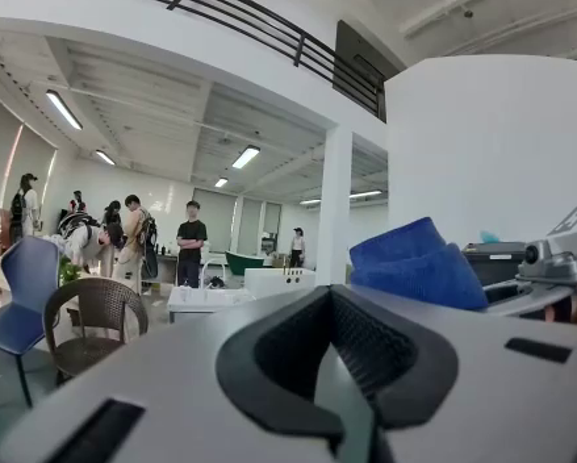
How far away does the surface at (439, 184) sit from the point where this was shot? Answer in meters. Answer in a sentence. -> The surface at (439, 184) is at a depth of 1.832 meters.
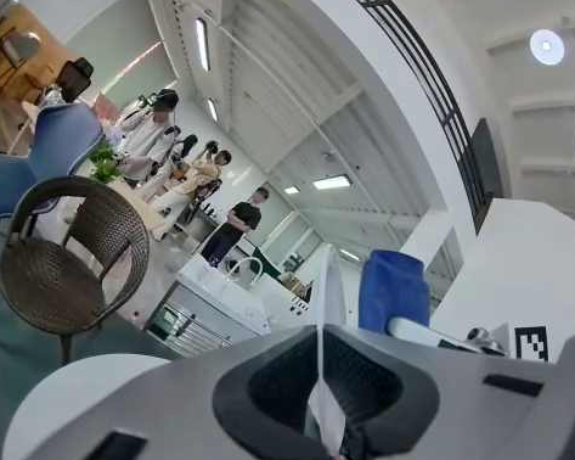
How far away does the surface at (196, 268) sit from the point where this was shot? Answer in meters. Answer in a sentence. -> The surface at (196, 268) is at a depth of 1.147 meters.
